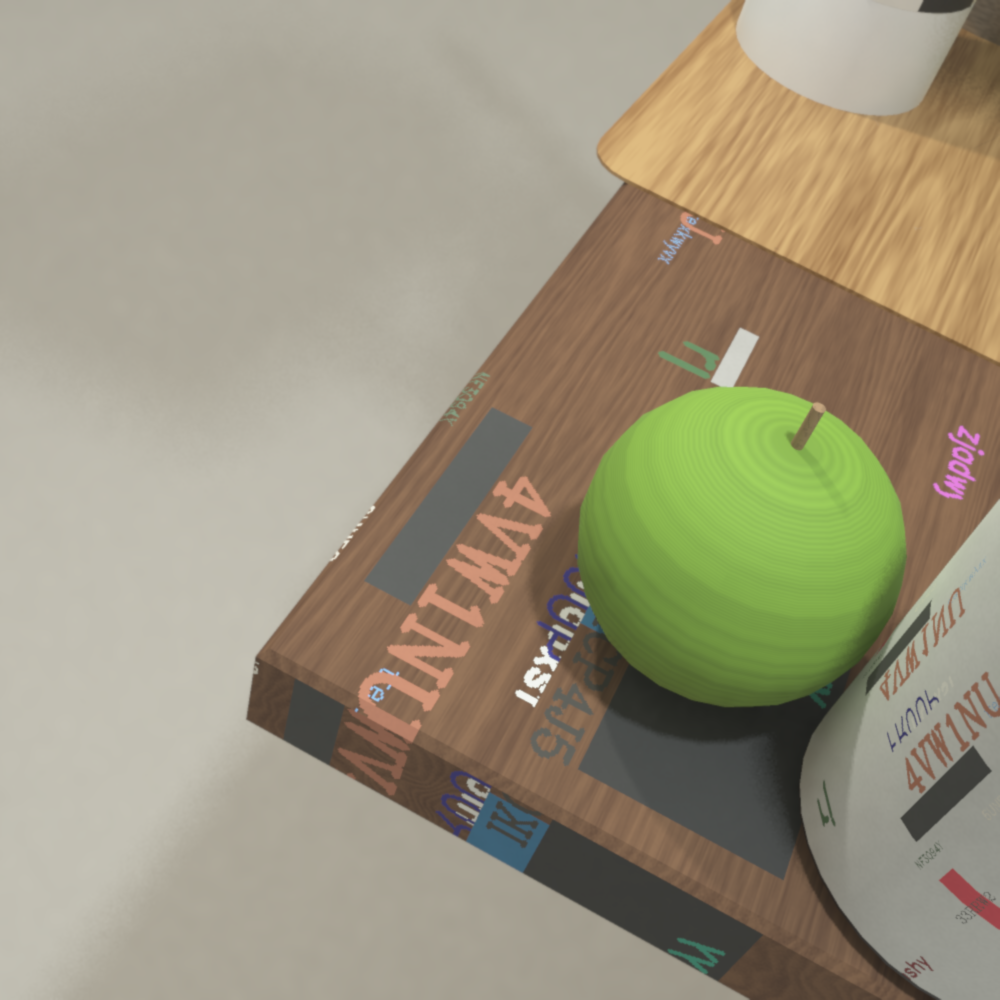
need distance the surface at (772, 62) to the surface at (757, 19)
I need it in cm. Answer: I get 1.7 cm.
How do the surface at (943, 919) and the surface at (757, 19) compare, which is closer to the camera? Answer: The surface at (943, 919) is closest.
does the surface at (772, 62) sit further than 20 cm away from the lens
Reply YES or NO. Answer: YES
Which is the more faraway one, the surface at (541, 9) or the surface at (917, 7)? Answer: The surface at (541, 9) lies farther out.
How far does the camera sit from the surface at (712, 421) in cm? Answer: About 23.7 cm.
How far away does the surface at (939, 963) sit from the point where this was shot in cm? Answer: About 22.2 cm.
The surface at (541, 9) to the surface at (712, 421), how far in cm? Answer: Somewhere around 184.3 cm.
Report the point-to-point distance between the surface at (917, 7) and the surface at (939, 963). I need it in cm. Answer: It comes to 32.5 cm.
